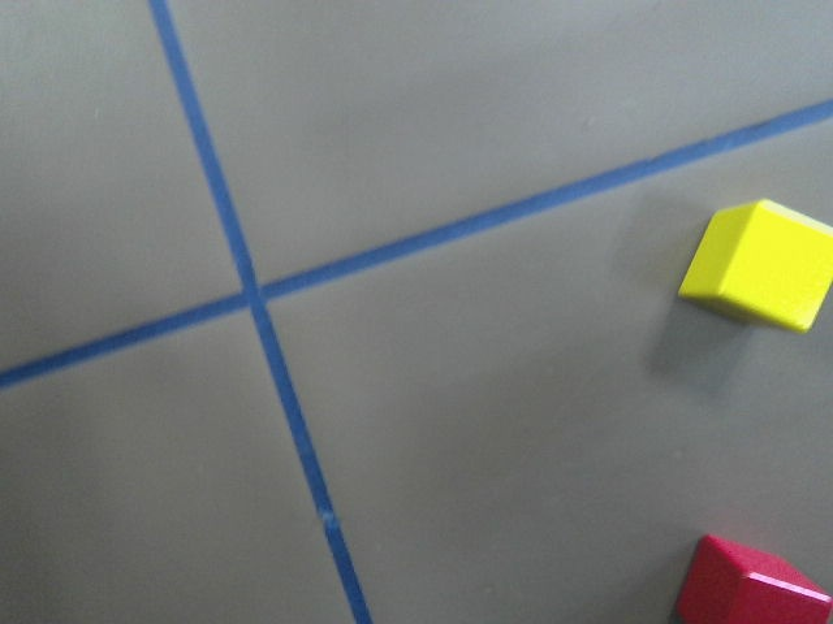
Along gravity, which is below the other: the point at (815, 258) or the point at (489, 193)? The point at (489, 193).
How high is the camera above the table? 34.9 cm.
